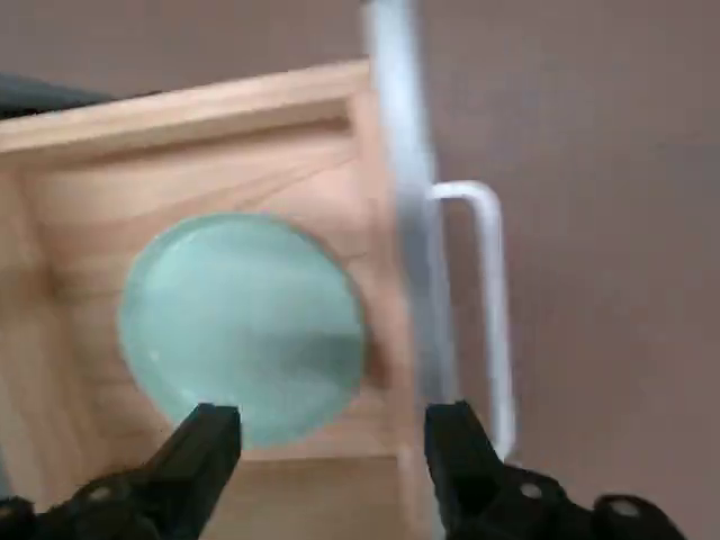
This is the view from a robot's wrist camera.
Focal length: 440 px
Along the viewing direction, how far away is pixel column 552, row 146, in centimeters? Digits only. 44.7
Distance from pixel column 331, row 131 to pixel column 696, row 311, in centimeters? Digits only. 45.1
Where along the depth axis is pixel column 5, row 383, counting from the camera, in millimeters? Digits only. 297
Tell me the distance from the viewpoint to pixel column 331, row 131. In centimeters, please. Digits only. 29.5
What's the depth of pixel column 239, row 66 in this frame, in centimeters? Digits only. 45.7
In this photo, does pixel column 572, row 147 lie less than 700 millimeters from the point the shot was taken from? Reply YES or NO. YES
